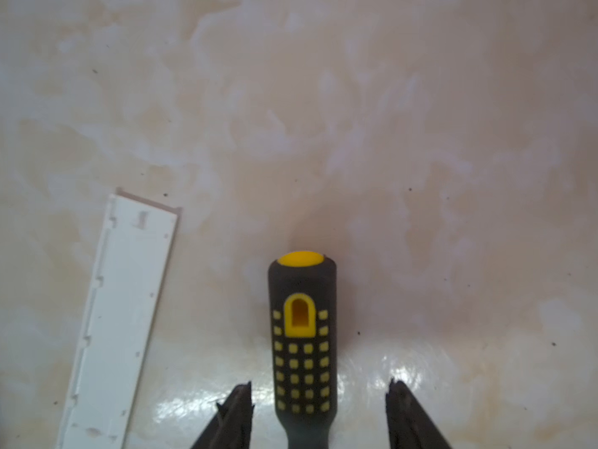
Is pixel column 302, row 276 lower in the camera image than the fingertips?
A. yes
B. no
B.
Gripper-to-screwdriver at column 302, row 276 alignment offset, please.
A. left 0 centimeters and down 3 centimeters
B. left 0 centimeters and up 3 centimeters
B.
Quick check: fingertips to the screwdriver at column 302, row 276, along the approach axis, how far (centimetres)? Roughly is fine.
2 centimeters
